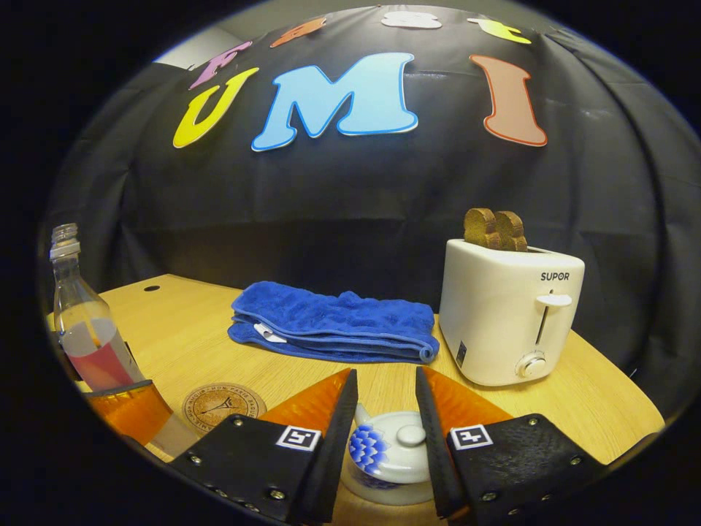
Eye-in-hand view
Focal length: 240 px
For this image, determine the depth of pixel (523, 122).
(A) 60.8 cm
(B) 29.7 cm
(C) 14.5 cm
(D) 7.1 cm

B

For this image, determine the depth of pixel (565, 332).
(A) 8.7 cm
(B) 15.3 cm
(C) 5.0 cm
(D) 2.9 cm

B

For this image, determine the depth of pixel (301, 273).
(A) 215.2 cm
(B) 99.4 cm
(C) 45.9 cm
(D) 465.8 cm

C

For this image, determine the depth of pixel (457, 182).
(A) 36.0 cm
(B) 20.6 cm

A

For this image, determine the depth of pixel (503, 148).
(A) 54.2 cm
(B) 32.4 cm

B

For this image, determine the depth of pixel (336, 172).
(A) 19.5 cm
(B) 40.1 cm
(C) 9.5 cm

B

